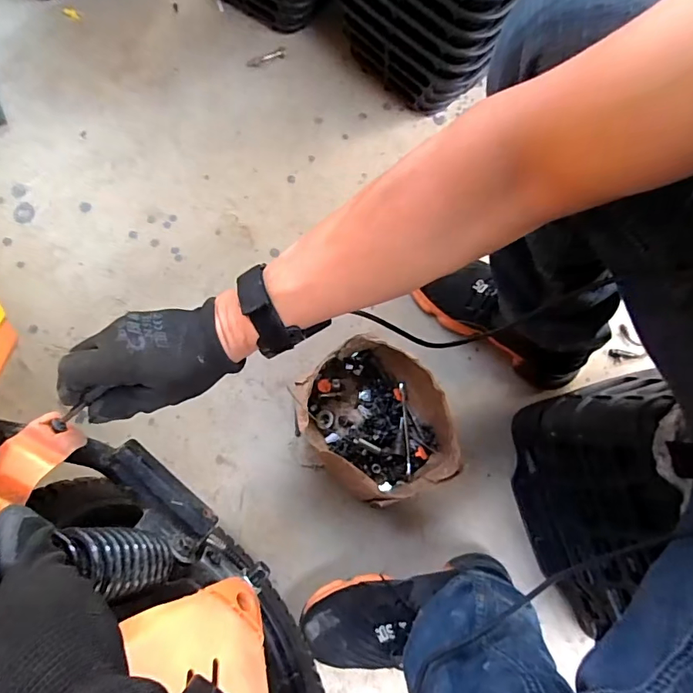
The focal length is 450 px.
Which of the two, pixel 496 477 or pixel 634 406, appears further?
pixel 496 477

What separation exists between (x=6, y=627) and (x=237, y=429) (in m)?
0.465

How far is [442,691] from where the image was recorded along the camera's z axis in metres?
0.331

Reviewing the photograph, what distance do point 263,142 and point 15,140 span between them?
15.77 inches

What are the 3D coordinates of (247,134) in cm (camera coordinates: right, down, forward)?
(-16.9, -34.5, 75.3)

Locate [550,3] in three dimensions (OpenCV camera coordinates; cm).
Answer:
(11.6, -20.0, 30.0)

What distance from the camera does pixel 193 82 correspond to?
0.763 meters

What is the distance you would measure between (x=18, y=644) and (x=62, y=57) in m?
0.912

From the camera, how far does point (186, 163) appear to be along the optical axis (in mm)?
721

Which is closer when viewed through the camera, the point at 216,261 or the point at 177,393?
the point at 177,393

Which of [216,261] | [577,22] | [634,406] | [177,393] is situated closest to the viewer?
[577,22]

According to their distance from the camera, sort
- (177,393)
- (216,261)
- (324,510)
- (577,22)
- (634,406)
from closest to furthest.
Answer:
(577,22) → (177,393) → (634,406) → (324,510) → (216,261)

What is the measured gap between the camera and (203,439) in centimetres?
61.0

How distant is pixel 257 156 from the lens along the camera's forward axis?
745 millimetres

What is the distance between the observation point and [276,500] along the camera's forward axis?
60.3 cm

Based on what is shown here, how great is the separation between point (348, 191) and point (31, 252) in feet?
1.644

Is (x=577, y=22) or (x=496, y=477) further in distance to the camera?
(x=496, y=477)

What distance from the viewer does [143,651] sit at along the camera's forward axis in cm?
24.2

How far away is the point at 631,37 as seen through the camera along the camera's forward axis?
24.0 cm

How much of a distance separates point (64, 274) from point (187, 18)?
504 millimetres

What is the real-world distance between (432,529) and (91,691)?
0.536 m

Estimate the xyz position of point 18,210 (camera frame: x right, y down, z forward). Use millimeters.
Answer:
(-517, -214, 664)

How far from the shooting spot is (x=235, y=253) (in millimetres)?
689
